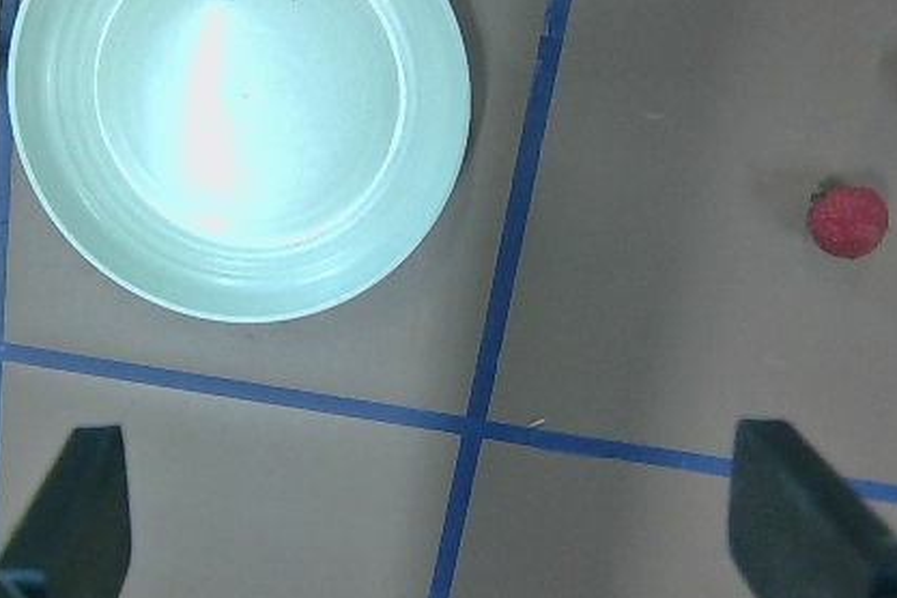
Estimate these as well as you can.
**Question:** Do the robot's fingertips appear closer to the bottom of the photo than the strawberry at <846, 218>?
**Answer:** yes

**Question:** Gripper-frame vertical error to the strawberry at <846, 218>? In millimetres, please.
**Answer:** 24 millimetres down

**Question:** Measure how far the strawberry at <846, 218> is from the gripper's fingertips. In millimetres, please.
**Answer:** approximately 328 millimetres

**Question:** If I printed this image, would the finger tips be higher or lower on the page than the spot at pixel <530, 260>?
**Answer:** lower

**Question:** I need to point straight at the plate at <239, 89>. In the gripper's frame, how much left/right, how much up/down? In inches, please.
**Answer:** 2.7 inches left, 1.1 inches up

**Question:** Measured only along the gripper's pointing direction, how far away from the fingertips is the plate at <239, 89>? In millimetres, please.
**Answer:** approximately 294 millimetres

